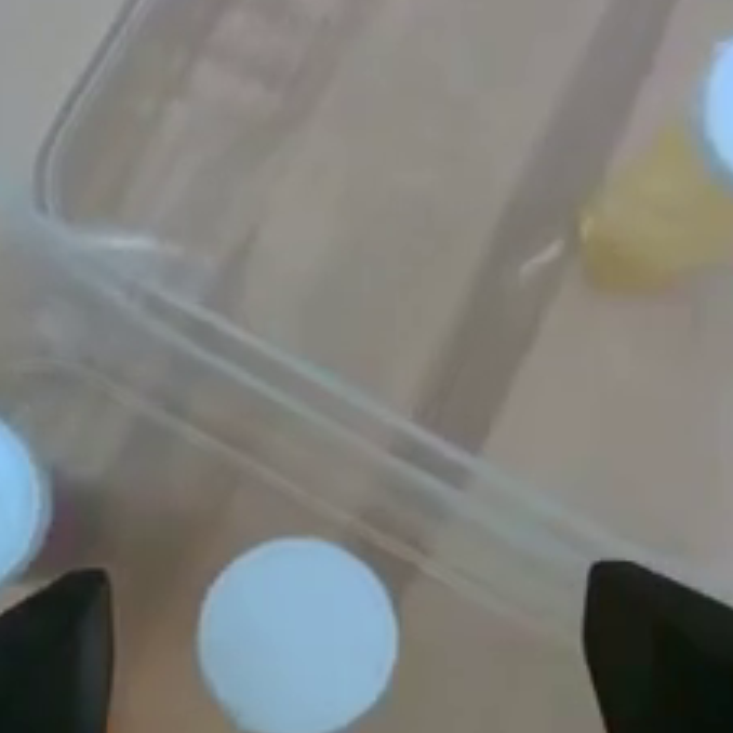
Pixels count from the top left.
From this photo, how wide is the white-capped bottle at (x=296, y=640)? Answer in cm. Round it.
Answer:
3 cm
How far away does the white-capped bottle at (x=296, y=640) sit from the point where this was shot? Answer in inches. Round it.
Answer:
5 in
